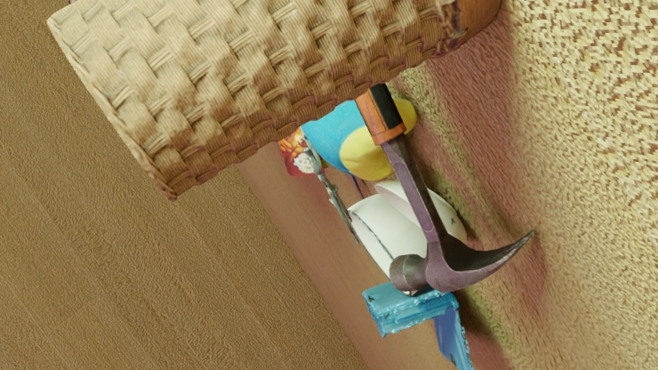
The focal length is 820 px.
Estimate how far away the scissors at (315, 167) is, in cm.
82.8
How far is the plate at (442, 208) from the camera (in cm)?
78.3
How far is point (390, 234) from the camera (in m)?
0.876
